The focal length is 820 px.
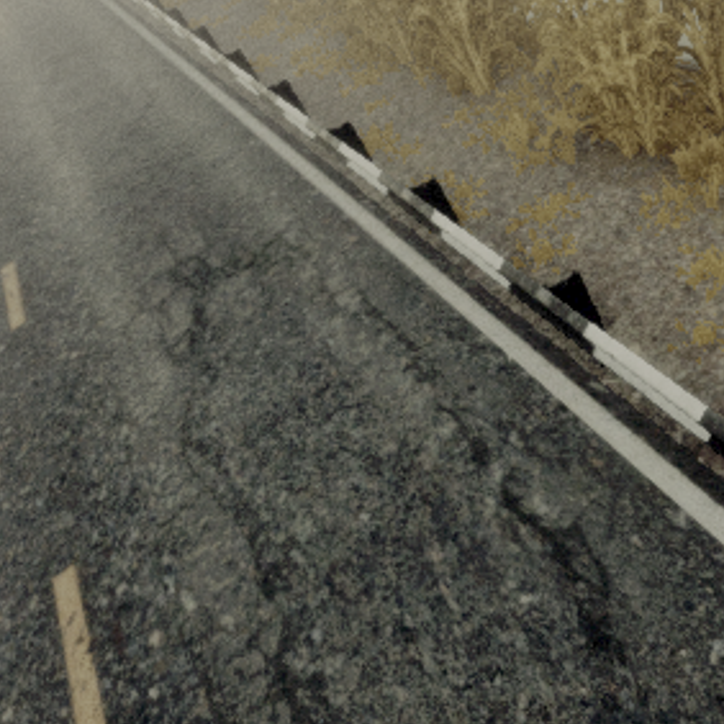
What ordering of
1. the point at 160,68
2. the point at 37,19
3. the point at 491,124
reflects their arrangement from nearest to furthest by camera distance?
the point at 491,124, the point at 160,68, the point at 37,19

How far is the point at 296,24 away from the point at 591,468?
35.4 ft

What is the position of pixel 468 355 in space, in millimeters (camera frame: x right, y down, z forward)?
(866, -84, 6583)

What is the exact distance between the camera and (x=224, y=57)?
11.4 metres

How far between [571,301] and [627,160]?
264 centimetres

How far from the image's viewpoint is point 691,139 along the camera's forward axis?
6.60 meters

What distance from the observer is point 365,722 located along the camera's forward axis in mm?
5103

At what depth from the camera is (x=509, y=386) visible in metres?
6.18

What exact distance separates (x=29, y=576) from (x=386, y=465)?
3.01 meters

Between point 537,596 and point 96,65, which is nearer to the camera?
point 537,596

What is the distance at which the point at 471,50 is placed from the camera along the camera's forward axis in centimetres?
905

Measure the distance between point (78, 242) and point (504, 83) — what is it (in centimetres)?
583

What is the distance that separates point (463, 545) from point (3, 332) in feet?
22.7

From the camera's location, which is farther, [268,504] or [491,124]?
[491,124]

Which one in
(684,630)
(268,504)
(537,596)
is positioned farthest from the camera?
(268,504)

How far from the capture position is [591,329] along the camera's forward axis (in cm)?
501

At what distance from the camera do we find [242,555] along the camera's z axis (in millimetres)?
6329

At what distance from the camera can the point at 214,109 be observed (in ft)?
41.0

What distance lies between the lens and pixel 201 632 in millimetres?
6080

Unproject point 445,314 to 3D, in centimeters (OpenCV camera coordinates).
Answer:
(73, -43, 703)

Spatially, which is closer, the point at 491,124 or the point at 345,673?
the point at 345,673

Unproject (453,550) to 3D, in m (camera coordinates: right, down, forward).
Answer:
(0.61, 1.13, 5.52)

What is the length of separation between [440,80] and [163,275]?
4.16m
